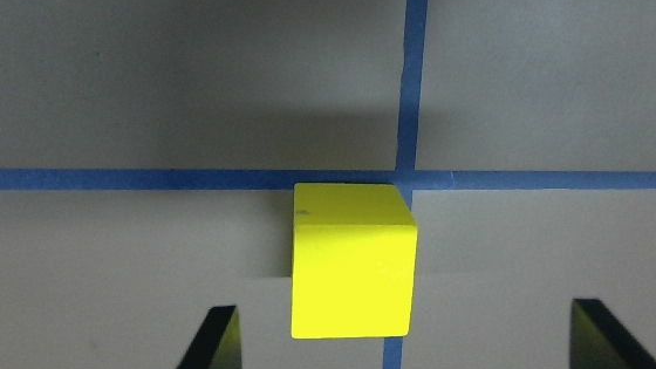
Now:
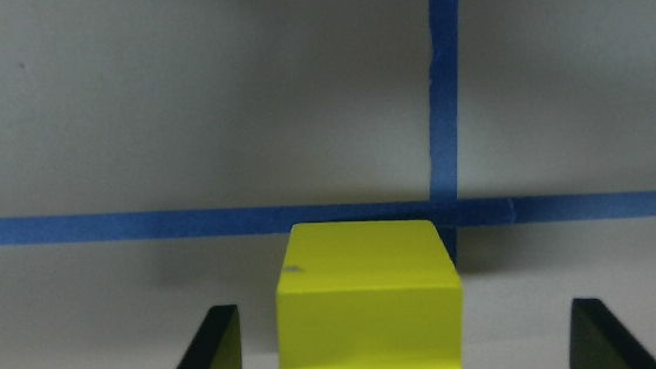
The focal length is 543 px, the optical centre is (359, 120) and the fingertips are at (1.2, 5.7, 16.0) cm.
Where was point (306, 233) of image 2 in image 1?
[306, 189]
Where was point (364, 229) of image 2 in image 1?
[348, 188]
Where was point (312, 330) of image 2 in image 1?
[317, 254]
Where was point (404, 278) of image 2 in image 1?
[381, 221]
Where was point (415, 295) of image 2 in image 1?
[388, 233]
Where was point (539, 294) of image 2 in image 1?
[467, 240]
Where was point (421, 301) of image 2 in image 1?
[392, 237]
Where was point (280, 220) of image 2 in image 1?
[285, 180]
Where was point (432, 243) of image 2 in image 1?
[398, 199]
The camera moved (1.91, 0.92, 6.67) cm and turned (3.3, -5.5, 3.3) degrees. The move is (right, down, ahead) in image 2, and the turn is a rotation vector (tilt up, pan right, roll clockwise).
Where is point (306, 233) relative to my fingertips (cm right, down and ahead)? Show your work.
Same point in image 1: (306, 189)
Lens distortion: small
With the camera's turn undone = (306, 189) rotated by (-3.3, 5.5, -3.3) degrees = (363, 222)
Disparity in x = 363 - 306 = 57 px
Pixels from centre = 363 - 359 = 4 px
Depth = (focal length × move right - pixels from centre × move ahead) / disparity = (543 × 1.91 - 4 × 6.67) / 57 = (1037.13 - 26.68) / 57 = 1010.45 / 57 = 17.7 cm
Right of the camera = (x - centre x) × depth / focal length = (306 - 359) × 17.7 / 543 = -1.7 cm
Down from the camera = (y - centre y) × depth / focal length = (233 - 120) × 17.7 / 543 = 3.7 cm
From the fingertips = (right, down, depth) - fingertips = (-1.7, 3.7, 17.7) - (1.2, 5.7, 16.0) = (-2.9, -2.0, 1.7) cm
Between the fingers? no
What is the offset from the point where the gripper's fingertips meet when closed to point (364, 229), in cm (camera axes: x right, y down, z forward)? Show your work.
Same point in image 1: (348, 188)
Lens distortion: small
With the camera's turn undone = (348, 188) rotated by (-3.3, 5.5, -3.3) degrees = (405, 219)
Disparity in x = 405 - 364 = 41 px
Pixels from centre = 405 - 359 = 46 px
Depth = (focal length × move right - pixels from centre × move ahead) / disparity = (543 × 1.91 - 46 × 6.67) / 41 = (1037.13 - 306.82) / 41 = 730.31 / 41 = 17.8 cm
Right of the camera = (x - centre x) × depth / focal length = (364 - 359) × 17.8 / 543 = 0.2 cm
Down from the camera = (y - centre y) × depth / focal length = (229 - 120) × 17.8 / 543 = 3.6 cm
From the fingertips = (right, down, depth) - fingertips = (0.2, 3.6, 17.8) - (1.2, 5.7, 16.0) = (-1.0, -2.1, 1.8) cm
Between the fingers? no
